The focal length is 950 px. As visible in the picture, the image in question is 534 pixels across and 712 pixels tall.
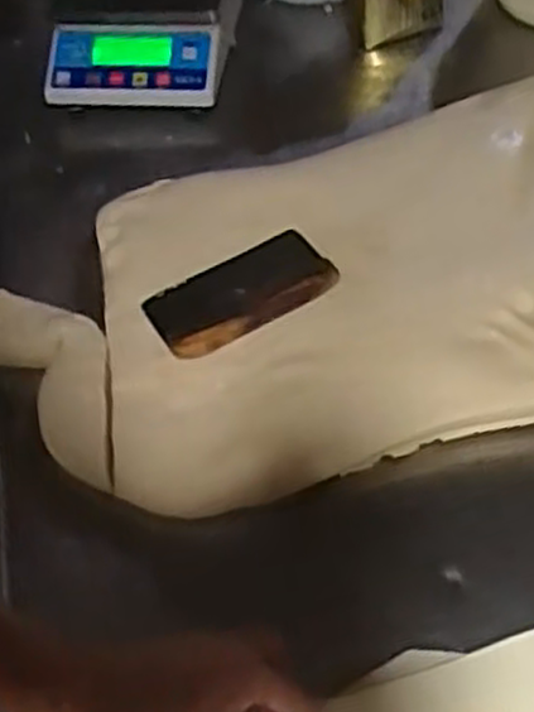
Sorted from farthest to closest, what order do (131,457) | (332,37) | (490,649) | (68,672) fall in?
(332,37) → (131,457) → (490,649) → (68,672)

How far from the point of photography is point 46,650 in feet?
1.455

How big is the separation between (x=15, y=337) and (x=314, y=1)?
55.4 cm

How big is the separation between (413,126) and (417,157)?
0.048m

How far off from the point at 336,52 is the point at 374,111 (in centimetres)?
8.5

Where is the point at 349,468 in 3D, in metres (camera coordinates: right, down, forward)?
(0.058, 0.079, 0.686)

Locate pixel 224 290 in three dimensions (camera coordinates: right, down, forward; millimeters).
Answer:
(-35, -53, 757)

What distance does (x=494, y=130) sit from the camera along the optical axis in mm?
859

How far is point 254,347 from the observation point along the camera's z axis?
0.723 m

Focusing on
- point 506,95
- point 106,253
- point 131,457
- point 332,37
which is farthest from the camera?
point 332,37

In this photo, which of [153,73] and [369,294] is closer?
[369,294]

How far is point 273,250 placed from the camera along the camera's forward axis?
0.776m

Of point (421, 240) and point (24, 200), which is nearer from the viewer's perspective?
point (421, 240)

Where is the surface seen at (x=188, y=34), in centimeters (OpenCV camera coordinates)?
(-7.9, -32.4, 93.3)

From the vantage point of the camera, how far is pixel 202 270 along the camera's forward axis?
770 mm

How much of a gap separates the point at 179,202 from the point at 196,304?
131 millimetres

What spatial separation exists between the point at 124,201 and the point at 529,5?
0.481 metres

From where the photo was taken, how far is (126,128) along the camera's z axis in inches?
37.83

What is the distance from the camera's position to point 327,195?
830 mm

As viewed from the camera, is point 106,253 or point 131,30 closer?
point 106,253

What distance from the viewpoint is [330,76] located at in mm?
982

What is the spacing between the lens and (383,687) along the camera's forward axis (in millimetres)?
577

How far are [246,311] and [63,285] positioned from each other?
230 mm
